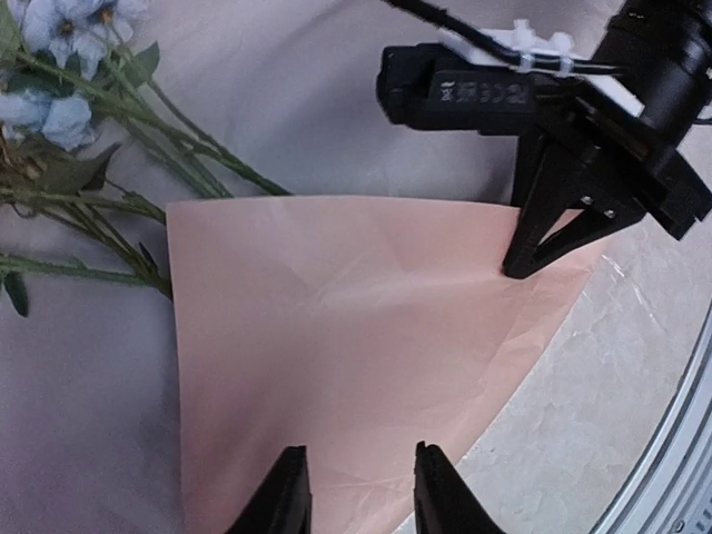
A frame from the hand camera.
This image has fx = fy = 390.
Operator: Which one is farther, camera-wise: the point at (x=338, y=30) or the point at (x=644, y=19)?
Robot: The point at (x=338, y=30).
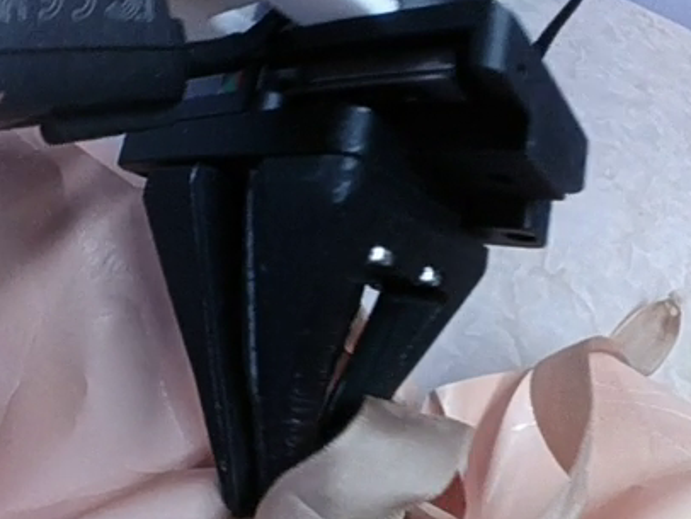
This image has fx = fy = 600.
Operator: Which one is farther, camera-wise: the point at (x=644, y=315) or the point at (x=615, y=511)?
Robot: The point at (x=644, y=315).
